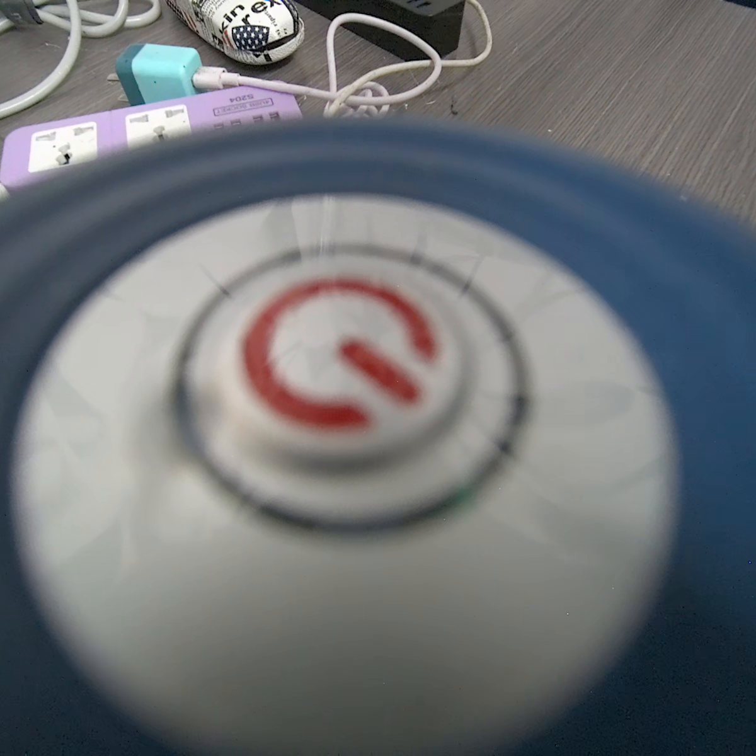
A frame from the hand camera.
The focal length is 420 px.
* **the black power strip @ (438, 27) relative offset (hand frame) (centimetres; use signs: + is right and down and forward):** 7.6, -15.3, 31.4
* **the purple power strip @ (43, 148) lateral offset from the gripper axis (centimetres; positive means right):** -15.1
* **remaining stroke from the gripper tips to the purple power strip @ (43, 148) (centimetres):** 18.1
